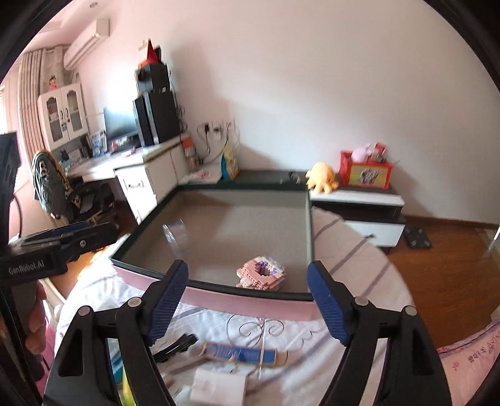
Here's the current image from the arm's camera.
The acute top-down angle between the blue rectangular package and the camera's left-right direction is 8°.
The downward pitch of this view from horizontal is 32°.
